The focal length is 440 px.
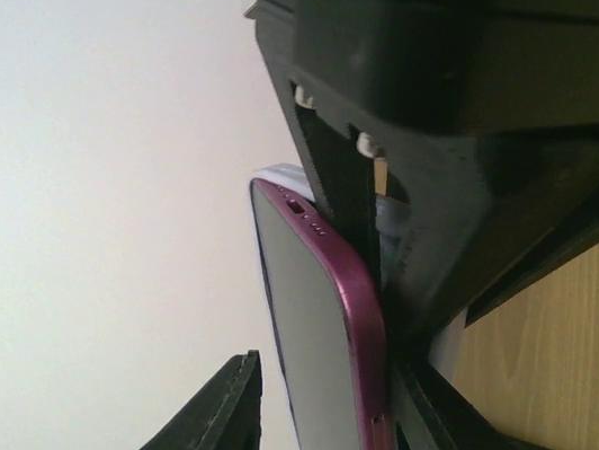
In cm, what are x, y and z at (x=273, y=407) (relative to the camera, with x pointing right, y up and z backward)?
(-3.0, -21.2, -51.6)

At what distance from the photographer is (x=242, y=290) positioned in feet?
1.65

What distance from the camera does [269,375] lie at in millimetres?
516

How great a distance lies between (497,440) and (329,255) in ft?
0.14

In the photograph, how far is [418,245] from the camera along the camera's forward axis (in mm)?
62

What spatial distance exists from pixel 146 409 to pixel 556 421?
36.8 centimetres

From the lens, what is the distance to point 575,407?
0.903 feet

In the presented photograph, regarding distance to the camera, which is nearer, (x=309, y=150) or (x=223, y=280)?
(x=309, y=150)

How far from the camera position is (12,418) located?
0.40 metres

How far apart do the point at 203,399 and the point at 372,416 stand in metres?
0.03

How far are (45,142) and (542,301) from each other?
443 mm

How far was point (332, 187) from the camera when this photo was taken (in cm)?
9.3

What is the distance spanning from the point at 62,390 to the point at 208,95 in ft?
1.08

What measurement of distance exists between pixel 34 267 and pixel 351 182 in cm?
40.6

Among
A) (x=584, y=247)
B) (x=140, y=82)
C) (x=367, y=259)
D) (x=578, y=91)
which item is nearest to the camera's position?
(x=578, y=91)

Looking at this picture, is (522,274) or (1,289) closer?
(522,274)

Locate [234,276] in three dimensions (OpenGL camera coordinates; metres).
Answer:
(-0.072, -0.058, -0.500)

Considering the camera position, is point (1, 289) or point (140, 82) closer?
point (1, 289)

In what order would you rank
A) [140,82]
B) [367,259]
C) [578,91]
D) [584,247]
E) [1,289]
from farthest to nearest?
1. [140,82]
2. [1,289]
3. [367,259]
4. [584,247]
5. [578,91]

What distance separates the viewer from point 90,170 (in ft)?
1.43

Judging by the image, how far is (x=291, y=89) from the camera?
8.2 centimetres

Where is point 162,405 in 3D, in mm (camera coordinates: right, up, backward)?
(-139, -184, -457)

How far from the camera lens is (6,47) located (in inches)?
16.00
